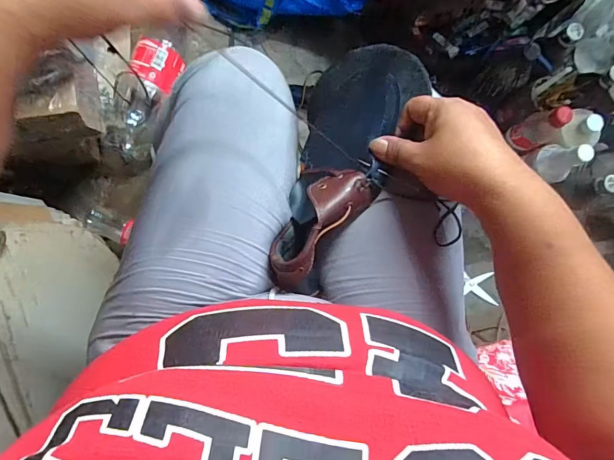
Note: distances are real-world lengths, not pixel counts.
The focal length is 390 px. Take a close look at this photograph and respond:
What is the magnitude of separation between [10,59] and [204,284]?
19.0cm

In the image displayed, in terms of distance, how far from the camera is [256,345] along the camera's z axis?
226mm

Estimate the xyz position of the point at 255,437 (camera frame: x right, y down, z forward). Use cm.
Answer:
(-2.1, 8.4, 15.4)

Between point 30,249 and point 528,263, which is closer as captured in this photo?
point 528,263

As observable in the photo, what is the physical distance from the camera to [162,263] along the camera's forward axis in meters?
0.316

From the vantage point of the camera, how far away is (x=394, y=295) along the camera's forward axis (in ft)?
1.120

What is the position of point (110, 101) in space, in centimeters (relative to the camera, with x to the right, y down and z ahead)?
(-36.9, -23.9, 74.9)

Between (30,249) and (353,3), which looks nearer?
(30,249)

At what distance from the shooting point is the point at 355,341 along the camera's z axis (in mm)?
233

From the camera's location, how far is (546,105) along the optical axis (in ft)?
2.339

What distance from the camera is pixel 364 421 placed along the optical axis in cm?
16.8

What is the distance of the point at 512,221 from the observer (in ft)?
0.860

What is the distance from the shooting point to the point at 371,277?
0.349 m

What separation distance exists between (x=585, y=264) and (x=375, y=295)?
15.5 cm

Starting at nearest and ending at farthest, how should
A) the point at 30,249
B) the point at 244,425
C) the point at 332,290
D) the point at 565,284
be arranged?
the point at 244,425
the point at 565,284
the point at 332,290
the point at 30,249

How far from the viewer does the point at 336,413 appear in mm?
169

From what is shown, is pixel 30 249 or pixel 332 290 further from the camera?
pixel 30 249

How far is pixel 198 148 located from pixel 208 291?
12.0 centimetres

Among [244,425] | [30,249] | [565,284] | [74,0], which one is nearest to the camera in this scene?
[244,425]

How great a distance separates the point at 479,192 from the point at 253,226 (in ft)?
0.593

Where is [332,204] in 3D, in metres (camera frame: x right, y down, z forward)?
(0.022, -0.020, 0.329)

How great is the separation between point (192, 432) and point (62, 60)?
1.885 feet

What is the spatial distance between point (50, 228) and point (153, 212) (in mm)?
405
